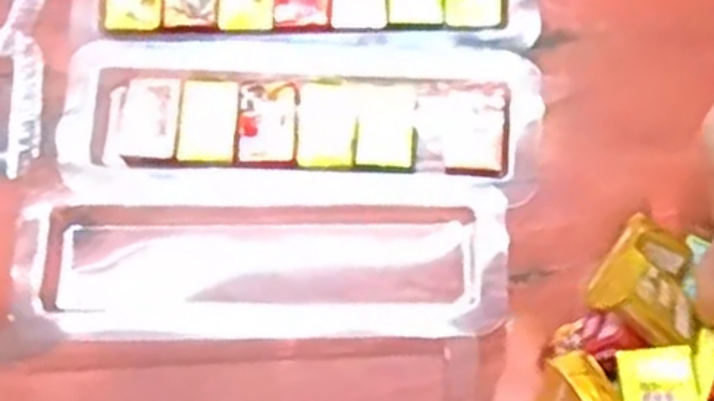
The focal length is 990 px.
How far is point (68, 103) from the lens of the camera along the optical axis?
304 mm

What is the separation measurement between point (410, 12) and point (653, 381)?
0.138 meters

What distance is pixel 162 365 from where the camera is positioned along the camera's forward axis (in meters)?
0.284

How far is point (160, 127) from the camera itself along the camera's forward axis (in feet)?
0.981

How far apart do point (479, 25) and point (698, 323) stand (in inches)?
4.48

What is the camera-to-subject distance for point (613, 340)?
0.749ft

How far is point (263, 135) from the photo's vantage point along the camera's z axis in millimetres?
295

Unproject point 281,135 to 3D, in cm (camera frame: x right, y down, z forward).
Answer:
(-2.2, -1.9, 29.5)

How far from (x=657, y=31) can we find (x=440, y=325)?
0.113 m

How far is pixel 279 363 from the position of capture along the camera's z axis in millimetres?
284

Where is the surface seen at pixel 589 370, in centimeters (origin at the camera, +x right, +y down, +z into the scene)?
(5.2, 3.8, 21.9)

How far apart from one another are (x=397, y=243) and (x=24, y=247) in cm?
10.7

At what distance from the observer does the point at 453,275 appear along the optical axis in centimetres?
28.3

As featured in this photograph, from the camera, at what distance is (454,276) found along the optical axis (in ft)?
0.928

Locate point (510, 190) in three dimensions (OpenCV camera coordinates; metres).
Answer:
(0.045, -0.003, 0.286)

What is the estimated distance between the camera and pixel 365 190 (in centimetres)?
29.0

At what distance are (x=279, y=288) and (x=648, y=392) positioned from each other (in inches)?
4.51
